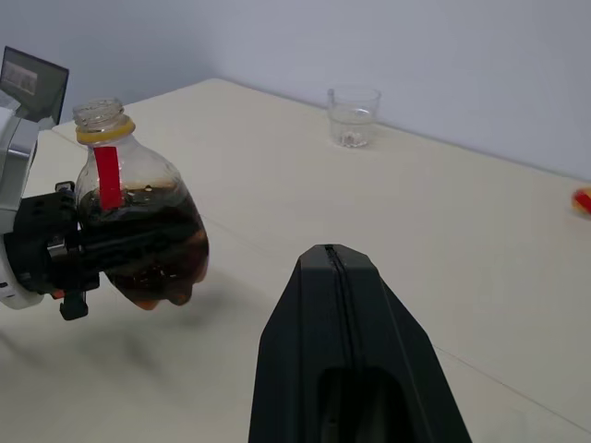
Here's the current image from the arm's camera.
(1) Find the distance between the bottle near (137,221) and the camera. Answer in a sentence.
Solution: By my estimate, the bottle near (137,221) is 22.4 centimetres from the camera.
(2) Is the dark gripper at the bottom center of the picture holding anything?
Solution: No, nothing visible
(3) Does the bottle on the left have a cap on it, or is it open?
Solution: Open, no cap
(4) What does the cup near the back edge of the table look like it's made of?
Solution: It looks like it's made of clear glass or clear plastic.
(5) What's the distance from my viewpoint to the spot at pixel (106,124)? Answer in a sentence.
Solution: The estimated depth of the spot at pixel (106,124) from the camera is 21.4 centimetres.
